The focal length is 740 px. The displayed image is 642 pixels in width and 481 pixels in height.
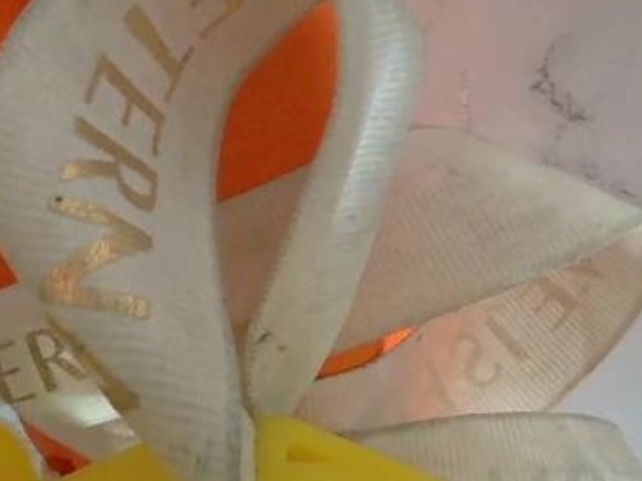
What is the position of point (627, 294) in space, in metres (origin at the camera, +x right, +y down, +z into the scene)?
(0.056, 0.010, 0.144)

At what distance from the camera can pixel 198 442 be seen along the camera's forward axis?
6.8cm

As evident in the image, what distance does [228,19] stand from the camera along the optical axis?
0.08 m

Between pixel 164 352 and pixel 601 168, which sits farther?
pixel 601 168

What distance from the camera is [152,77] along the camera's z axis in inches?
2.99

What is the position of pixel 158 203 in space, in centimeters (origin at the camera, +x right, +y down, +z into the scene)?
(-1.7, -0.4, 7.4)

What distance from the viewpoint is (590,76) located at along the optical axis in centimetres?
16.2

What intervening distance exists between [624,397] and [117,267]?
0.14 meters

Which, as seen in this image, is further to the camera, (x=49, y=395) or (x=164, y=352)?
(x=49, y=395)

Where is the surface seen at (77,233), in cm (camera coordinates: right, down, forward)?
(-2.3, -0.1, 6.9)

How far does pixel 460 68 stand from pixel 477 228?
0.06m

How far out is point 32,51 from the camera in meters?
0.07

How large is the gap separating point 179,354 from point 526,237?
2.83 inches

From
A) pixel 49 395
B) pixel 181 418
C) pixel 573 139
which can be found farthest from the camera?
pixel 573 139

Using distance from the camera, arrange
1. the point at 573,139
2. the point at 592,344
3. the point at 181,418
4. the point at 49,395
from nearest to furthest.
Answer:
the point at 181,418 → the point at 49,395 → the point at 592,344 → the point at 573,139

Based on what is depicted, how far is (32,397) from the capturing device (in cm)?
11.8

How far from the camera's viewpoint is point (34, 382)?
11.7cm

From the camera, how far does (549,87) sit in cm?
16.5

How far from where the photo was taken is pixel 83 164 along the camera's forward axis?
0.07 m

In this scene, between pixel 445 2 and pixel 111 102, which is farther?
pixel 445 2

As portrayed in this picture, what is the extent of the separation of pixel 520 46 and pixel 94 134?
119 millimetres

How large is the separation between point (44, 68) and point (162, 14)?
0.01 meters
